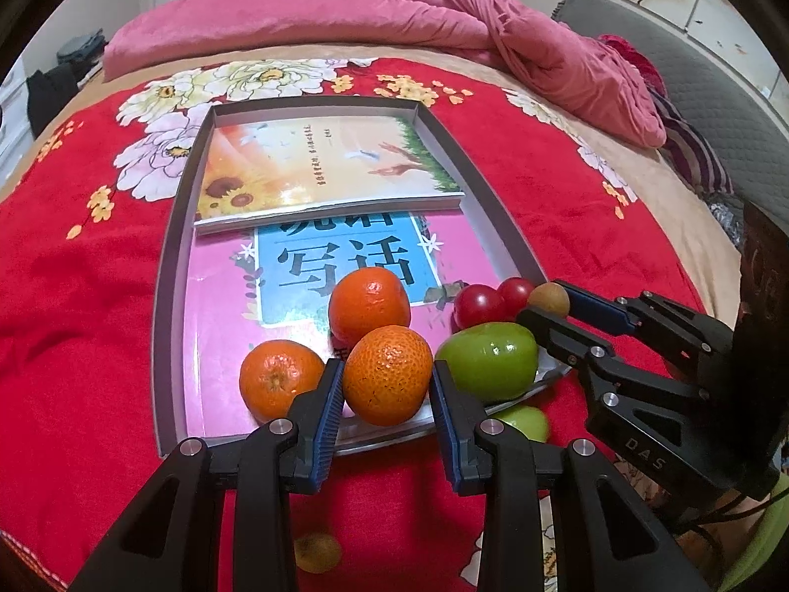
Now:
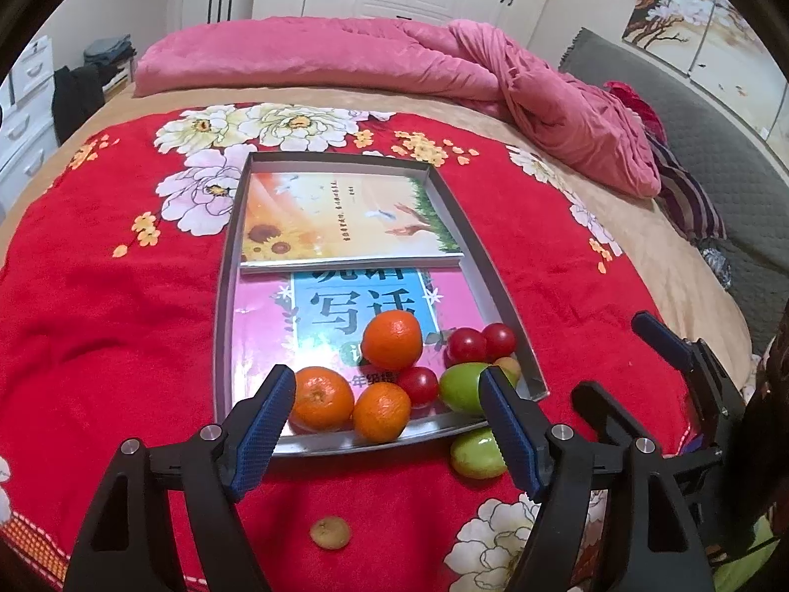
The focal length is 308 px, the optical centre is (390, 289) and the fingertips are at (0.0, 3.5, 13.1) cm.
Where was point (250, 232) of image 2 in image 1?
[208, 188]
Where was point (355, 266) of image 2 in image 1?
[331, 213]
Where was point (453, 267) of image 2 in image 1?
[453, 209]
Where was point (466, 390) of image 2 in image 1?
[482, 362]
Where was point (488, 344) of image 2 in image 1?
[505, 302]
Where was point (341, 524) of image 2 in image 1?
[327, 542]
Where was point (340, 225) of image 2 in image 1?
[314, 169]
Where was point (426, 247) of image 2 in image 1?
[419, 187]
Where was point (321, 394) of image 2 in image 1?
[282, 379]
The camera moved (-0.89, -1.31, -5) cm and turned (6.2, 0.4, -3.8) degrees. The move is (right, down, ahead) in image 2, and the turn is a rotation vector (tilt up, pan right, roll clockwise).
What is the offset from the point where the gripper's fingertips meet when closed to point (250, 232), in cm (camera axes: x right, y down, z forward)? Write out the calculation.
Match in image 1: (208, 188)
Lens distortion: too large to triangulate
Depth by eye ≈ 24.9 cm
Right of the camera ≈ -12.4 cm
Down from the camera ≈ -5.0 cm
Offset = (right, down, depth) - fingertips = (-12.4, -5.0, 24.9) - (0.0, 3.5, 13.1) = (-12.4, -8.5, 11.8) cm
If I closed now, would that point be between the fingertips? no
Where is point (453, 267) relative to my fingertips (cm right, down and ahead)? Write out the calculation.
Match in image 1: (453, 209)
Lens distortion: too large to triangulate
Depth by eye ≈ 30.0 cm
Right of the camera ≈ 6.3 cm
Down from the camera ≈ -2.2 cm
Offset = (right, down, depth) - fingertips = (6.3, -2.2, 30.0) - (0.0, 3.5, 13.1) = (6.3, -5.7, 16.9) cm
If I closed now, would that point be between the fingertips? no
